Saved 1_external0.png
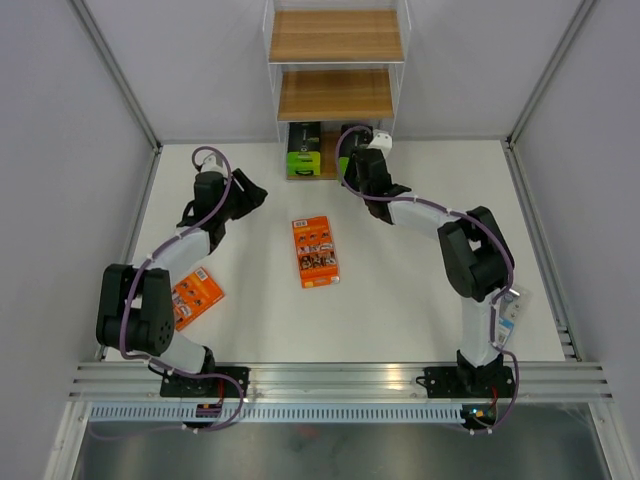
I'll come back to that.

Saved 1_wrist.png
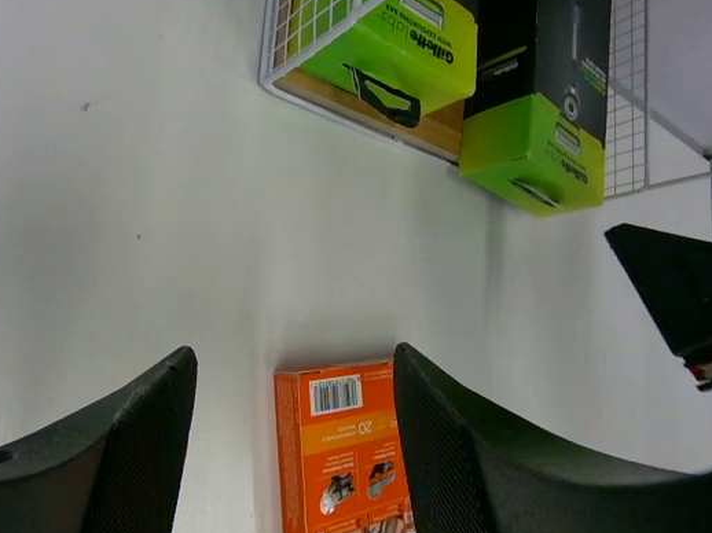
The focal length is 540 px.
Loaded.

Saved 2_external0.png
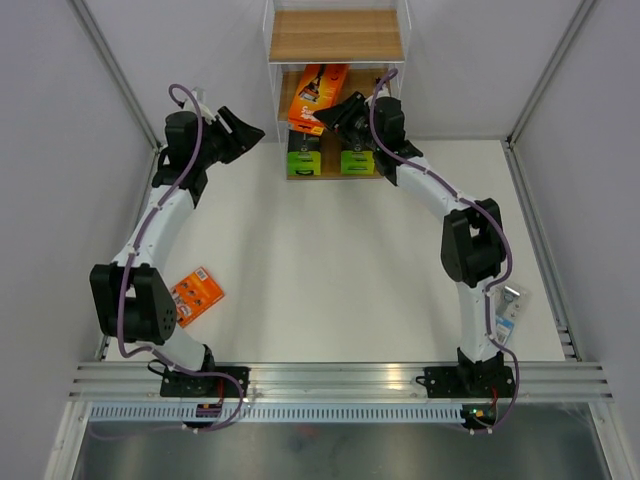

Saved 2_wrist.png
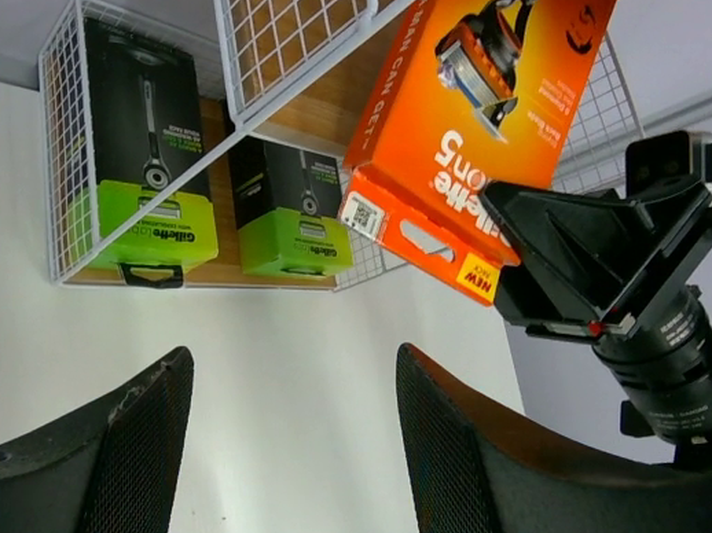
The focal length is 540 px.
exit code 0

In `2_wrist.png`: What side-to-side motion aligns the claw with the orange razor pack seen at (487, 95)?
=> right 89 millimeters
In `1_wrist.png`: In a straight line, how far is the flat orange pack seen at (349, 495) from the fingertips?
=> about 173 millimeters
